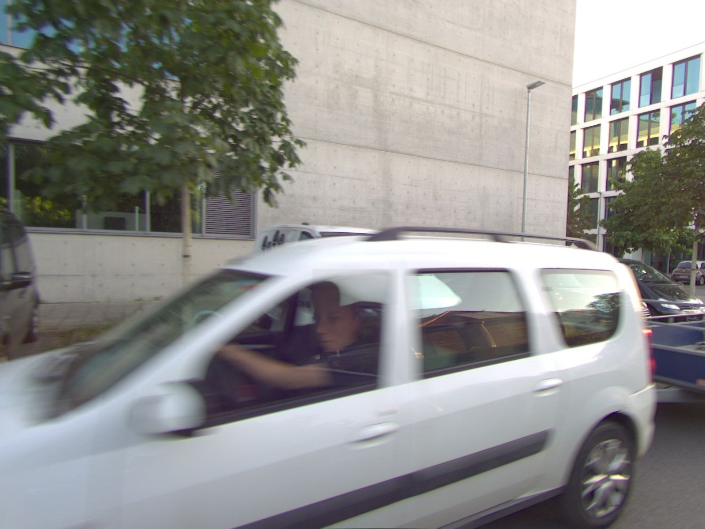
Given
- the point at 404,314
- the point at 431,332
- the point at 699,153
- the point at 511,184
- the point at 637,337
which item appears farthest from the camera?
the point at 511,184

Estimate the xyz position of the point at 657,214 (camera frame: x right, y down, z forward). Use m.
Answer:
(7.71, -1.22, 10.49)

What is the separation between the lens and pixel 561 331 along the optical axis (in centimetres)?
256

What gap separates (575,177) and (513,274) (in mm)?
46623

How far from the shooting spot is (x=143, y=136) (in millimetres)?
5277

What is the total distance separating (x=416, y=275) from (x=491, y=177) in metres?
14.1

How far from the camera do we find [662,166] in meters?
10.9

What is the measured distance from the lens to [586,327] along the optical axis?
2434 millimetres

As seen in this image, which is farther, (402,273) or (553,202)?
(553,202)

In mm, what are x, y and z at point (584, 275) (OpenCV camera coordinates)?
(1354, 60, 2441)

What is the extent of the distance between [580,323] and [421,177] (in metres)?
11.8

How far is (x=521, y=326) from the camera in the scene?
287 centimetres

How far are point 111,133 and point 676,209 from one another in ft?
39.5

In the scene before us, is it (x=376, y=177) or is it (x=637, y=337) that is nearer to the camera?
(x=637, y=337)

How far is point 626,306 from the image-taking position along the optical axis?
2933 millimetres

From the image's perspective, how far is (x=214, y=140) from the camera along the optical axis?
4.48m

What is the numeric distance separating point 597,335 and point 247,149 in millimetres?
4642

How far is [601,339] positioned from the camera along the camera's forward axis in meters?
2.42

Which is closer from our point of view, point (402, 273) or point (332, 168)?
point (402, 273)

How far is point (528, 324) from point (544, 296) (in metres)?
0.64

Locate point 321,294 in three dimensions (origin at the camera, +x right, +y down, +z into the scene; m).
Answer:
(-0.14, 0.13, 2.05)

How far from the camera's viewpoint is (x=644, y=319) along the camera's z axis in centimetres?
286

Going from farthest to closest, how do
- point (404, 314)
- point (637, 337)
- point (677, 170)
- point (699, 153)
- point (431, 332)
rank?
point (677, 170), point (699, 153), point (431, 332), point (637, 337), point (404, 314)
